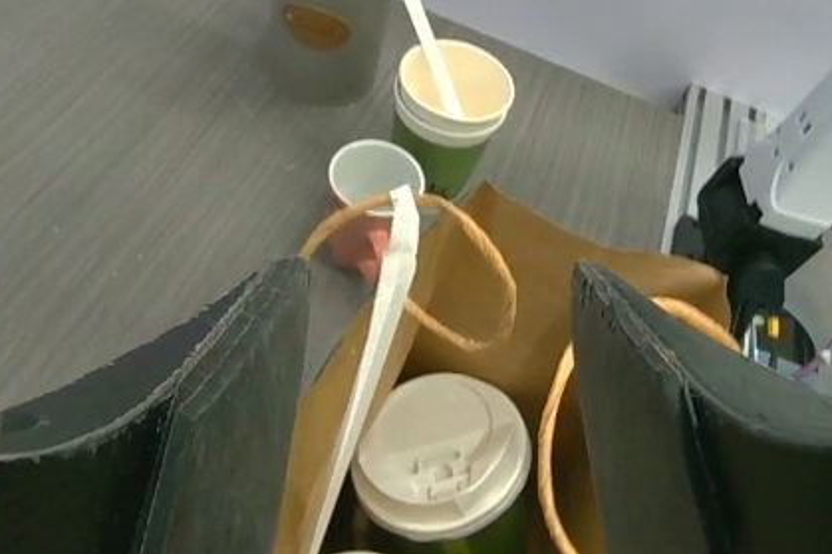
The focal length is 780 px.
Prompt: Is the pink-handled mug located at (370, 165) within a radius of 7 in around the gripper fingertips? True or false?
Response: false

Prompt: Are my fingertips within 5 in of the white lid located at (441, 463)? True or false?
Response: false

